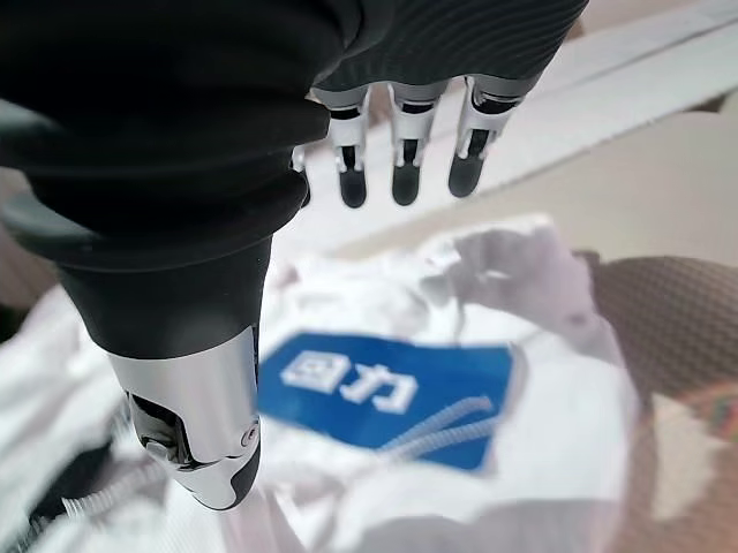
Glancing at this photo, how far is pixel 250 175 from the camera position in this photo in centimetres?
6.1

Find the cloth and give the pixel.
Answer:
[484,289]

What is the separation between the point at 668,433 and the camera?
0.389 ft

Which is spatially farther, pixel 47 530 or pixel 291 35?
pixel 47 530

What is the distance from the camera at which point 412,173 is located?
164 millimetres

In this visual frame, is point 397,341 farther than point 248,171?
Yes

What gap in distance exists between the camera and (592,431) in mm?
131

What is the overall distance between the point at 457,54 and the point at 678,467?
5.34 inches

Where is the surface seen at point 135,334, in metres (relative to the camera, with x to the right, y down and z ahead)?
(-0.042, 0.008, 0.070)

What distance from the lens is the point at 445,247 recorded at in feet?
0.869

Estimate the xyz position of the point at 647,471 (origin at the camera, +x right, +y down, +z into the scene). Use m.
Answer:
(0.092, 0.056, 0.113)

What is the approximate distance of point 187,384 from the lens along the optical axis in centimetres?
7.8

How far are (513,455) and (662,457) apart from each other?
44 mm

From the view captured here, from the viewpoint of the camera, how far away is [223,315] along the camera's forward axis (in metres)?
0.076

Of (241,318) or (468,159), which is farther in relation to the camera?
(468,159)

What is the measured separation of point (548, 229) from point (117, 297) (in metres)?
0.248

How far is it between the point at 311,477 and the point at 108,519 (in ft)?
0.369

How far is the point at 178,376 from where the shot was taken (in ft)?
0.250
